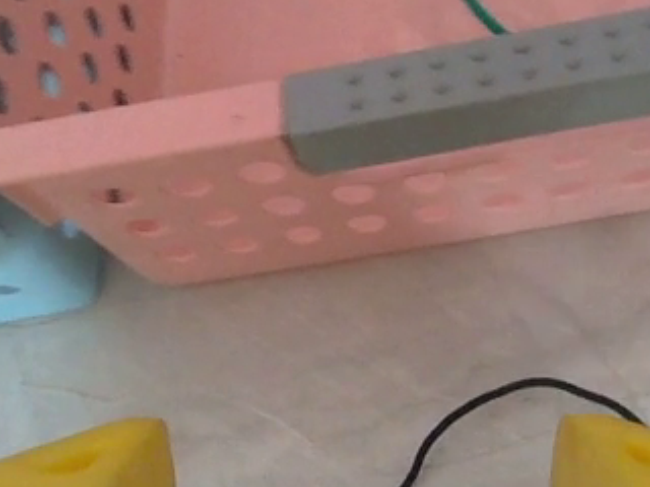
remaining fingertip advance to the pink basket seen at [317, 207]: 3.0 inches.
